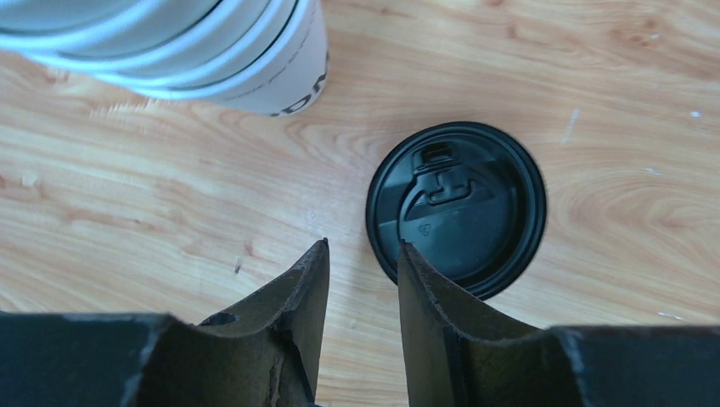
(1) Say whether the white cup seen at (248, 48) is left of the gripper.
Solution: Yes
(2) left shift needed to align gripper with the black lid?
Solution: No
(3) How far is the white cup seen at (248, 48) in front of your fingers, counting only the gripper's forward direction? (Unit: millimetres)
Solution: 19 mm
